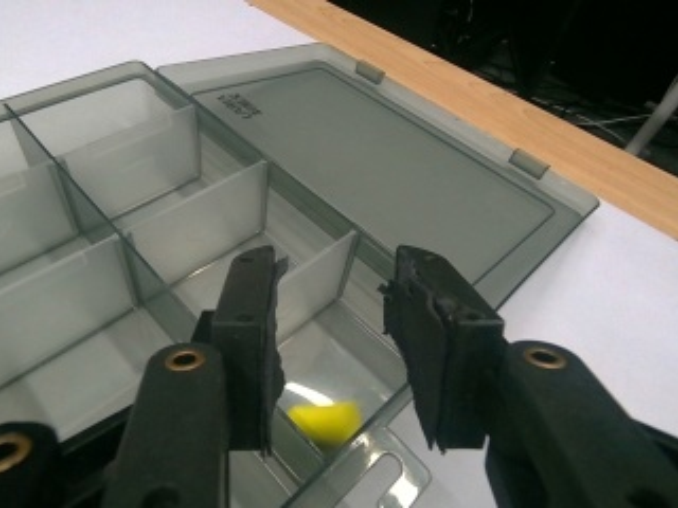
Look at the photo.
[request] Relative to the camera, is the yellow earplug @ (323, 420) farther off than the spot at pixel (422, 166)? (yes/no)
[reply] no
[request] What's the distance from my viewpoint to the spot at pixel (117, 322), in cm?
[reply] 16.8 centimetres
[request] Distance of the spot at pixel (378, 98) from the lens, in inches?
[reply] 11.5 inches
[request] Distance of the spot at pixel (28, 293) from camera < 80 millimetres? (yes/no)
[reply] no
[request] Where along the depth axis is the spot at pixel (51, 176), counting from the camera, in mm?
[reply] 164 millimetres
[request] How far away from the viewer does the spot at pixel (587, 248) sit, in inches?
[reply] 9.4 inches
